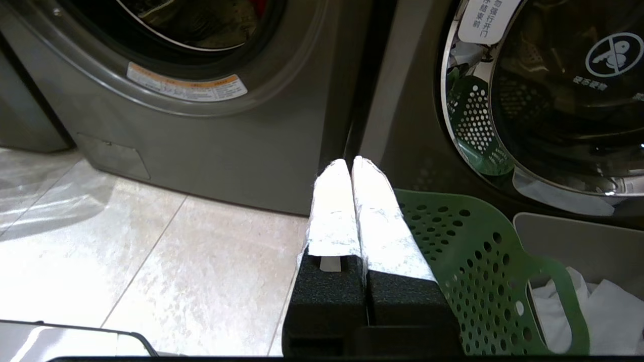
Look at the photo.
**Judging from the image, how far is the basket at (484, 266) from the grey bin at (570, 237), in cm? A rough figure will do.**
17

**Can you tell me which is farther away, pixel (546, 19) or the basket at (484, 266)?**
basket at (484, 266)

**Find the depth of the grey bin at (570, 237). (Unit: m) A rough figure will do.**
0.59

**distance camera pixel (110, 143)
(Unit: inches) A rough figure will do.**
31

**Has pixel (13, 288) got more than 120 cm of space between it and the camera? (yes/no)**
no

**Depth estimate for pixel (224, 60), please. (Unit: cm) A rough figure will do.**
60

